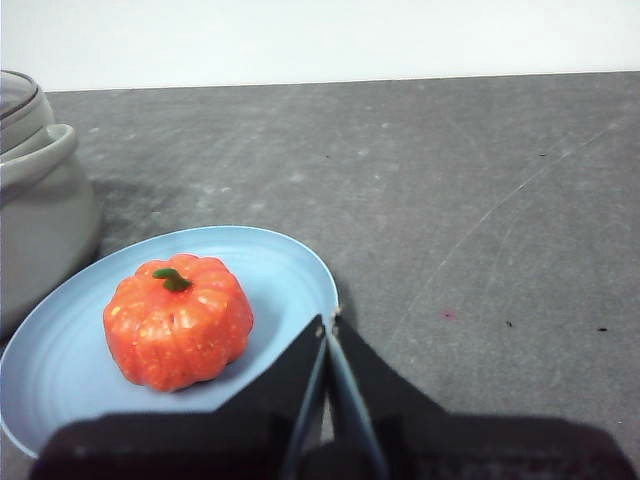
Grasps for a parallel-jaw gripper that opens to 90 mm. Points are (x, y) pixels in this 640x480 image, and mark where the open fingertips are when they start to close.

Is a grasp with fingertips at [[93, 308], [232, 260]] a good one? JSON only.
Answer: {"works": false, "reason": "slips"}

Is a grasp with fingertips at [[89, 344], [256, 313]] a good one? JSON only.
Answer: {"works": true}

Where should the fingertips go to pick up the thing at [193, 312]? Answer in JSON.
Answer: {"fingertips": [[92, 348], [251, 284]]}

